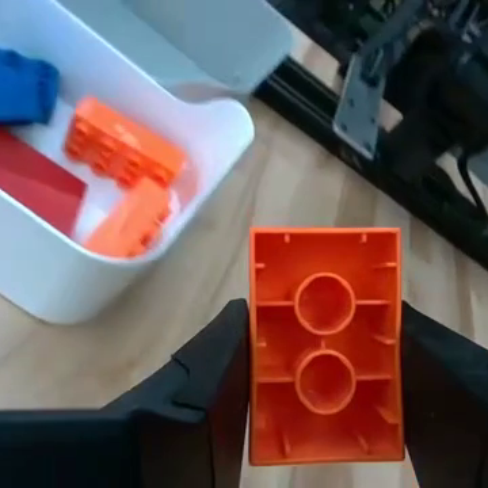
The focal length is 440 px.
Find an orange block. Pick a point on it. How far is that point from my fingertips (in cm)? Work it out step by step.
Where the fingertips would meet: pixel (315, 324), depth ~ 11.0 cm
Orange block: pixel (327, 418), depth ~ 9.2 cm
Forward = object depth - fingertip depth = 9.2 - 11.0 = -1.8 cm
Right of the fingertips ~ 0.1 cm
Down from the fingertips ~ 1.7 cm
Straight-line distance = sqrt(forward**2 + right**2 + down**2) = sqrt((-1.8)**2 + 0.1**2 + 1.7**2) = 2.5 cm
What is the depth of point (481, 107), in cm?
36.5
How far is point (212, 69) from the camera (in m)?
0.379
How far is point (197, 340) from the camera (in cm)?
8.2
